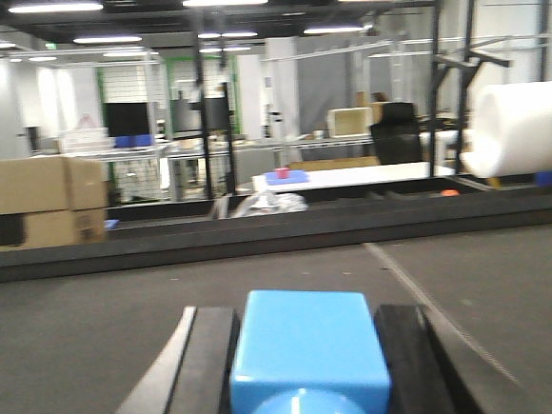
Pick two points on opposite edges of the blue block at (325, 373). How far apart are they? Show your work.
Physical size: about 2.7 cm
Edge pixels: (231, 373), (387, 373)
Apparent size = 387 - 231 = 156 px
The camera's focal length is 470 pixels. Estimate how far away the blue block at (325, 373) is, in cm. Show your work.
Depth = focal length * physical size / apparent size = 470 * 2.7 / 156 = 8.1 cm
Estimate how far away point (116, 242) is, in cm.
113.6
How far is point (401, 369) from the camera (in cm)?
8.9
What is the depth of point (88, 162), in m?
1.229
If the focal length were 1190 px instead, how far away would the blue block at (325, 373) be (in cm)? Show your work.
Depth = focal length * physical size / apparent size = 1190 * 2.7 / 156 = 20.6 cm
